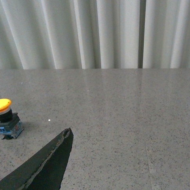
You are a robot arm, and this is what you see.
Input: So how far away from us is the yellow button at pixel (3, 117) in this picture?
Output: 29.3 cm
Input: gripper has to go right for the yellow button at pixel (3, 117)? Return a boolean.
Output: false
